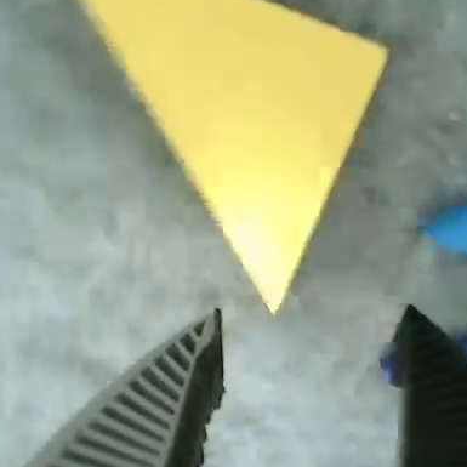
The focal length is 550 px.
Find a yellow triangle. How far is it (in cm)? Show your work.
Location: (255, 89)
Endpoints: (170, 142), (345, 34)
Size in pixels = sqrt((345 - 170)^2 + (142 - 34)^2) = 206 px
Physical size: about 3.9 cm
Depth = focal length * physical size / size in pixels = 550 * 3.9 / 206 = 10.4 cm
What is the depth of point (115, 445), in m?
0.088
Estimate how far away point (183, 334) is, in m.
0.116
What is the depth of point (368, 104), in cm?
12.5
